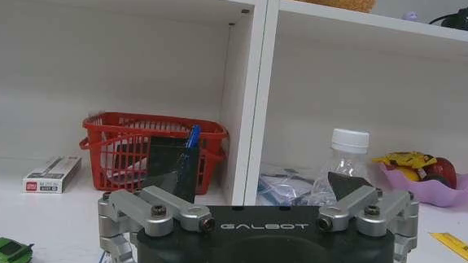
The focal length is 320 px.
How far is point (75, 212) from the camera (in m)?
0.45
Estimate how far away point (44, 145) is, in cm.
65.9
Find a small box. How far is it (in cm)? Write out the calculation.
Location: (52, 174)
Opposite edges: (27, 175), (75, 175)
Span in the image = 75 − 27 = 48 px
Real span ≈ 7.7 cm
Depth = focal length × real span ÷ span in the image = 320 × 7.7 ÷ 48 = 51.3 cm
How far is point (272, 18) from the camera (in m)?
0.48
